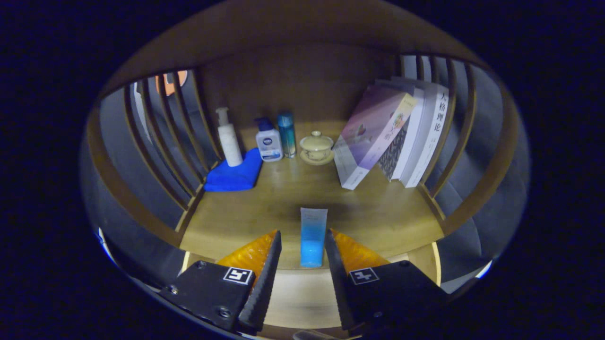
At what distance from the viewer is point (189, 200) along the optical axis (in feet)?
0.859

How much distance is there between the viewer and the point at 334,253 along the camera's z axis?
97mm

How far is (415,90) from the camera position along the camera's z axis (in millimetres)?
170

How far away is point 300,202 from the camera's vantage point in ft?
0.947

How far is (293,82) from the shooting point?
296 mm

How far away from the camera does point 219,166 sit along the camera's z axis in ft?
1.192

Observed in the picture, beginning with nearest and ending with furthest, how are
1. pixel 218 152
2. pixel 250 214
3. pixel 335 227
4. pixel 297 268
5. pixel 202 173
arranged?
pixel 297 268 < pixel 335 227 < pixel 250 214 < pixel 202 173 < pixel 218 152

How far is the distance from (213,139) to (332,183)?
0.355 m

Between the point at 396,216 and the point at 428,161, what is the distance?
14.7cm

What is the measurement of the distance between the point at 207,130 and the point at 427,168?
0.553 meters

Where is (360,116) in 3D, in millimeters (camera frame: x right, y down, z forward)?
(120, -142, 304)

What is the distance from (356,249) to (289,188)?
0.236 meters

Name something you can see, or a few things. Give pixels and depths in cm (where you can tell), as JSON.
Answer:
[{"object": "folded blue cloth", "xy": [235, 174], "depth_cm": 33.2}, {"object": "blue tube", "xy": [313, 237]}, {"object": "white pump bottle", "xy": [228, 138], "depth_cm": 33.9}, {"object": "slim teal bottle", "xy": [287, 134], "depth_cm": 36.8}, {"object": "blue cap", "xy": [264, 124], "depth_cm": 33.0}]

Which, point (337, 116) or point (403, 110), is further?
point (337, 116)

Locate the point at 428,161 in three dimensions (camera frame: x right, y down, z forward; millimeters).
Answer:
(253, -25, 239)

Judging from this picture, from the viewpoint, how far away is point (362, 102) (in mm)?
309

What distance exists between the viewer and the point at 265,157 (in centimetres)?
39.0

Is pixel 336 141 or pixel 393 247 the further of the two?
pixel 336 141
